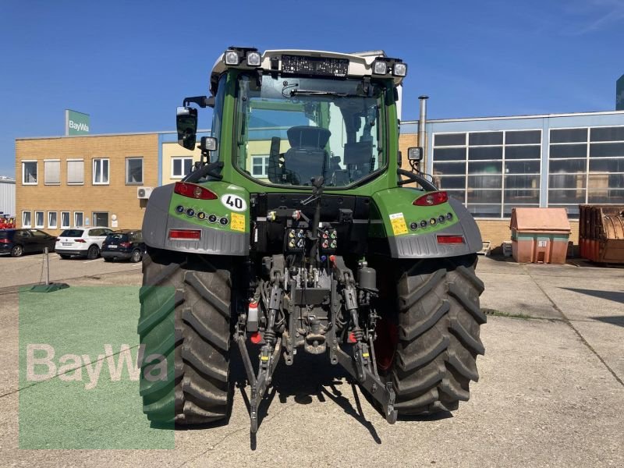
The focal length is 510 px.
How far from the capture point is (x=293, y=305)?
3.88 meters

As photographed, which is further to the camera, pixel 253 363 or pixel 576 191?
pixel 576 191

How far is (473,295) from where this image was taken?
3953mm

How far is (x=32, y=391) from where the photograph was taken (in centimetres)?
464

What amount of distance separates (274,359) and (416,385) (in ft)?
3.56

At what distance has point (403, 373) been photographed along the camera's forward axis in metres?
3.81

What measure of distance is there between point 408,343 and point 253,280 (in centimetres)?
147

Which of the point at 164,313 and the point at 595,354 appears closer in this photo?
the point at 164,313

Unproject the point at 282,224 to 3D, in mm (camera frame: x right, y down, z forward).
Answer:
(-251, -84, 4336)

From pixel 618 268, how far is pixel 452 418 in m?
18.3

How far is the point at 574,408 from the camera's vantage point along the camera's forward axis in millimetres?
4484

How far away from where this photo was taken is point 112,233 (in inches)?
894

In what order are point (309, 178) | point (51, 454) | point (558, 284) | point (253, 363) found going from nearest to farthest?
point (51, 454) < point (309, 178) < point (253, 363) < point (558, 284)

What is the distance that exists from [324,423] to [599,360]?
13.1ft

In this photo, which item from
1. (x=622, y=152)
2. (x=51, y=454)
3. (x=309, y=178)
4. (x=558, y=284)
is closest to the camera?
(x=51, y=454)

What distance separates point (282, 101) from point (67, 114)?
37355 millimetres

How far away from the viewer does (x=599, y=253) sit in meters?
19.5

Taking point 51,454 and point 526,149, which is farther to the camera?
point 526,149

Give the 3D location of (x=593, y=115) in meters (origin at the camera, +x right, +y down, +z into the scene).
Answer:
(13.11, -5.50, 23.52)

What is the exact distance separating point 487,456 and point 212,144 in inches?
128

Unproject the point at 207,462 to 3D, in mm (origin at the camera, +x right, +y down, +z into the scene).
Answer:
(-682, 1500, 3312)

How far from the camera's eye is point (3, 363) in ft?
18.2

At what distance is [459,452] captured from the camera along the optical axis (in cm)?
354
